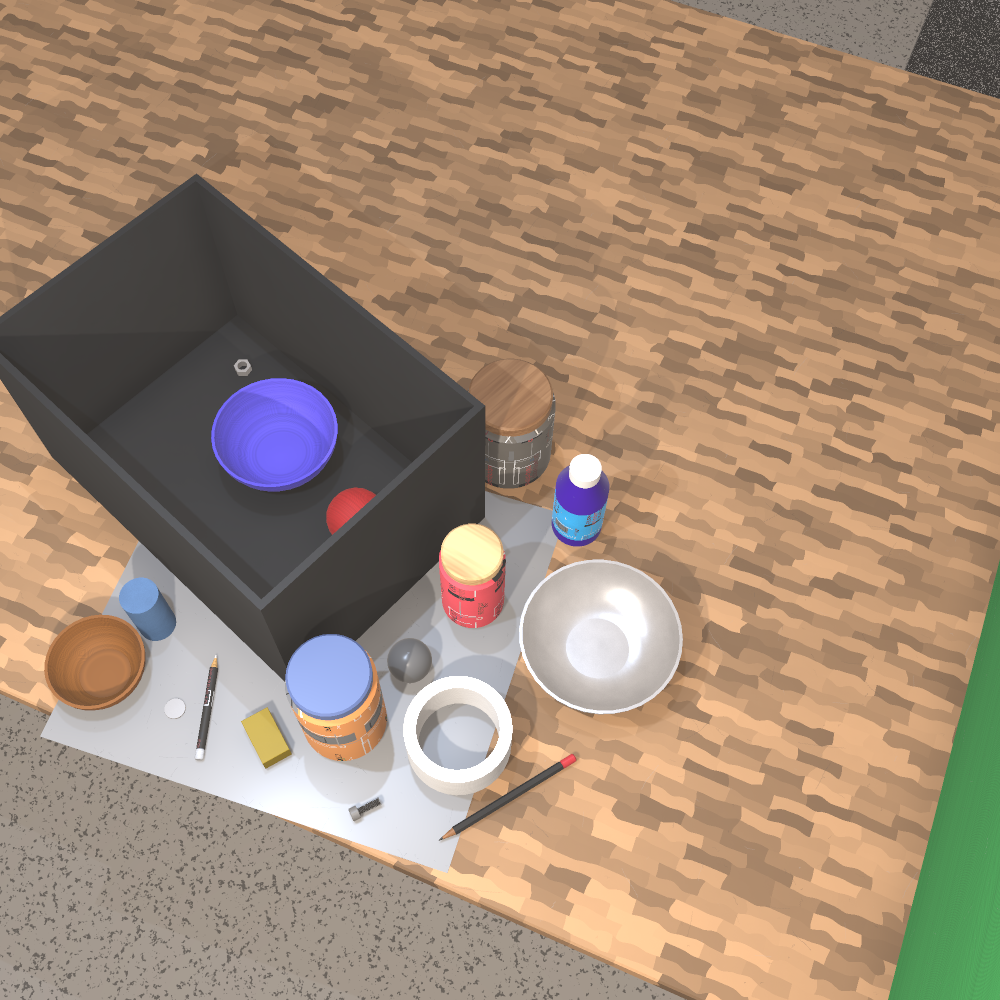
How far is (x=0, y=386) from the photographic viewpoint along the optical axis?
1.295 meters

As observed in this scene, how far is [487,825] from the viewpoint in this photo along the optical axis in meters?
1.090

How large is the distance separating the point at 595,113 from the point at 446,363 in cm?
41.1

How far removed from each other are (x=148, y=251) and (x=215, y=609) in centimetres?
35.2

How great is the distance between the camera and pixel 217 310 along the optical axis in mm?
1303

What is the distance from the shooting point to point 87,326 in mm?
1157

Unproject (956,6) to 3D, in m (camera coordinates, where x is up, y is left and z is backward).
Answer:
(0.797, -0.737, -1.930)

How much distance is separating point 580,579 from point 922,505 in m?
0.374

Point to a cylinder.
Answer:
[147, 609]

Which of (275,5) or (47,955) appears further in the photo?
(47,955)

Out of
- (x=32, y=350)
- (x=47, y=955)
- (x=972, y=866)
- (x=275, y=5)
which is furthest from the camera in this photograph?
(x=47, y=955)

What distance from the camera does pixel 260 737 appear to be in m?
1.105

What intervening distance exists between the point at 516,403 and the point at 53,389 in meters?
0.457

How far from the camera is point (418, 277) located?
1367 mm

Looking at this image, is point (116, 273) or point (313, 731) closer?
point (313, 731)

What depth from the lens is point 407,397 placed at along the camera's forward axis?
3.723 ft

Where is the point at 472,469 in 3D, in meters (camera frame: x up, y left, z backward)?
(0.028, 0.026, -1.111)

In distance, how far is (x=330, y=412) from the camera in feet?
4.028
